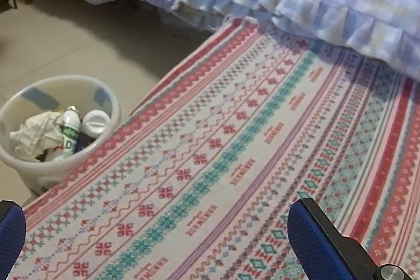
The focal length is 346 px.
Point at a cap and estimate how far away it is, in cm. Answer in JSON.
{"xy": [96, 123], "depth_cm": 45.2}
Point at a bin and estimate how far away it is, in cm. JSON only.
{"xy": [9, 143], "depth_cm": 45.0}
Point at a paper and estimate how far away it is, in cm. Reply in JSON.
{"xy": [34, 136], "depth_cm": 42.2}
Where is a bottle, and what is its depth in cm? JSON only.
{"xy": [70, 127], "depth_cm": 47.0}
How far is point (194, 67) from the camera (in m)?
0.512
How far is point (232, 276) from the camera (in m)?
0.267
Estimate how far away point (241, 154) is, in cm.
37.0
